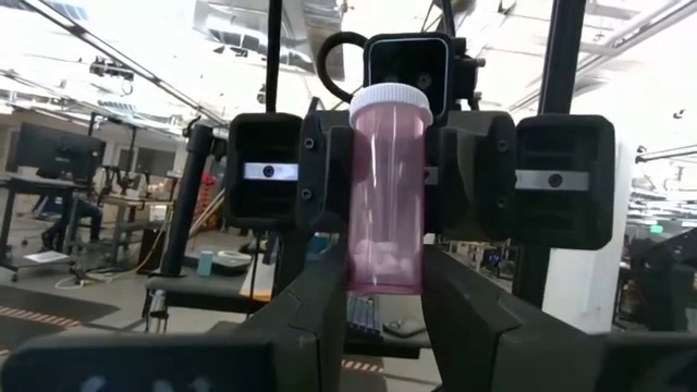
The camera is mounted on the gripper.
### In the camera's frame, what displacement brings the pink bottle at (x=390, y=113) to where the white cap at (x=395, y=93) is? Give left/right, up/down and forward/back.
0.002 meters to the right, 0.006 meters up and 0.000 meters forward

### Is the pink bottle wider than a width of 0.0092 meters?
yes

